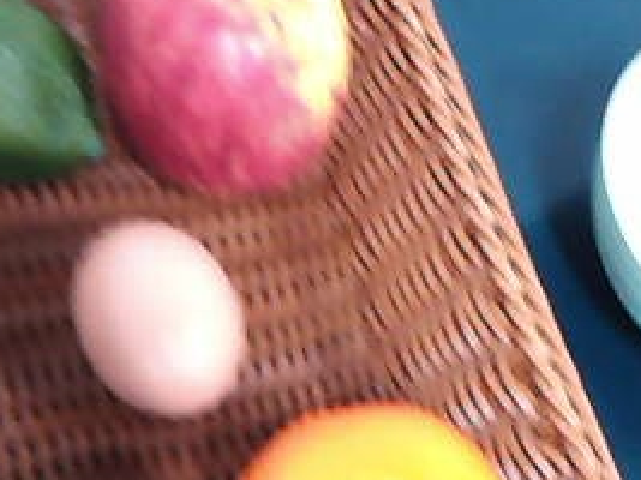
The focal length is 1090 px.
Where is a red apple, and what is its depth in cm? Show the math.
Pixel: (222, 20)
Edge pixels: (102, 51), (349, 67)
Size in the image = √((349 - 102)² + (67 - 51)²) = 248 px
Physical size ≈ 6.8 cm
Depth = focal length × physical size / size in the image = 1090 × 6.8 / 248 = 29.9 cm
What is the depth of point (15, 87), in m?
0.30
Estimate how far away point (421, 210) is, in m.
0.33
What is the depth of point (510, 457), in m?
0.31
